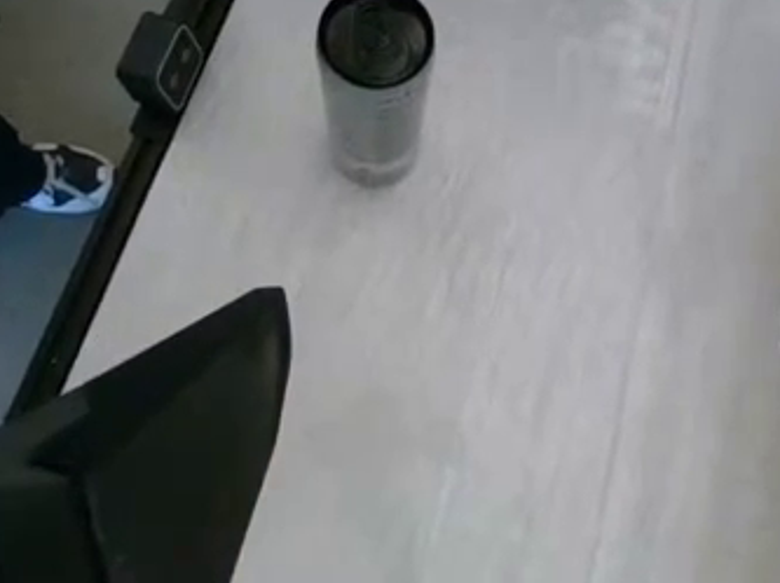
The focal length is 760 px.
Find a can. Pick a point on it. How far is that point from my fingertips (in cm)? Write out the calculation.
Where the fingertips would meet: pixel (545, 327), depth ≈ 10.9 cm
Can: pixel (375, 36), depth ≈ 35.0 cm
Forward = object depth - fingertip depth = 35.0 - 10.9 = 24.1 cm
Right of the fingertips ≈ -5.5 cm
Down from the fingertips ≈ -9.3 cm
Total distance = √(forward² + right² + down²) = √(24.1² + (-5.5)² + (-9.3)²) = 26.4 cm
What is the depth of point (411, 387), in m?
0.458
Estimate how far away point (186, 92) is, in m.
0.481
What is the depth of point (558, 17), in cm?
54.3
